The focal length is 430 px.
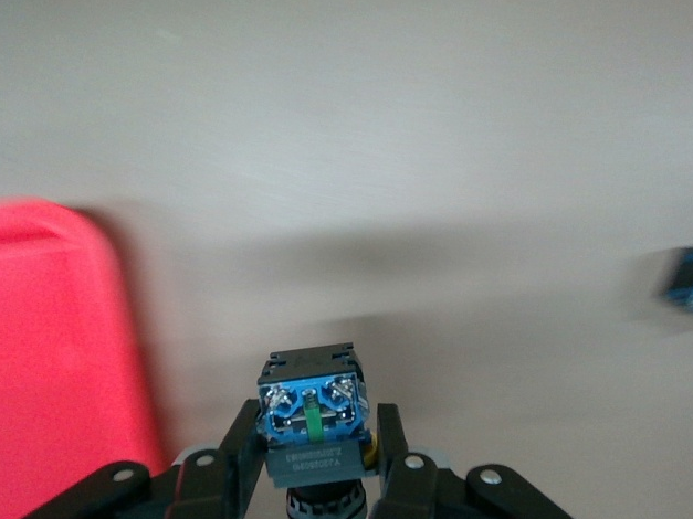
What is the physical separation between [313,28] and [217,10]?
2.06 inches

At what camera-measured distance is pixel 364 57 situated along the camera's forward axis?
23.1cm

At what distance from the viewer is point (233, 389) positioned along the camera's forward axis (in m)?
0.255

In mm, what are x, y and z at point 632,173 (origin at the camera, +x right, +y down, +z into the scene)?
(160, -48, 237)

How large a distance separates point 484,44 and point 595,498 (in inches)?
10.94

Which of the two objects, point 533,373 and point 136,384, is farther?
point 533,373

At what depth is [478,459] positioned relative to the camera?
0.260m

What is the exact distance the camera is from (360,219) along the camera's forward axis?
0.242m

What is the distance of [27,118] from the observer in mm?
236

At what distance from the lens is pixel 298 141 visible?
237mm

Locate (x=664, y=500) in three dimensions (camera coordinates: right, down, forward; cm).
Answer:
(19.7, 14.9, 26.2)

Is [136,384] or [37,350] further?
[37,350]

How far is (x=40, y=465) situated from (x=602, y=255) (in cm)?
36.1

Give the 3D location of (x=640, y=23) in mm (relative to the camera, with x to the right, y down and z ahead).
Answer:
(156, -126, 227)

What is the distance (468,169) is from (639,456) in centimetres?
20.5

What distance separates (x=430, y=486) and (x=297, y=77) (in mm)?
206

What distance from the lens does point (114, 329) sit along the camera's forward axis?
0.222 m

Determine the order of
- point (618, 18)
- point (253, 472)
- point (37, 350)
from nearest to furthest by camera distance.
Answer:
point (253, 472) → point (618, 18) → point (37, 350)

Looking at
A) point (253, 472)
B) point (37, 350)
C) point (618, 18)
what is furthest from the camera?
point (37, 350)

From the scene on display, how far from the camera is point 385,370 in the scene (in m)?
0.254

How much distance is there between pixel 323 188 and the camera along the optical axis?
0.240 meters
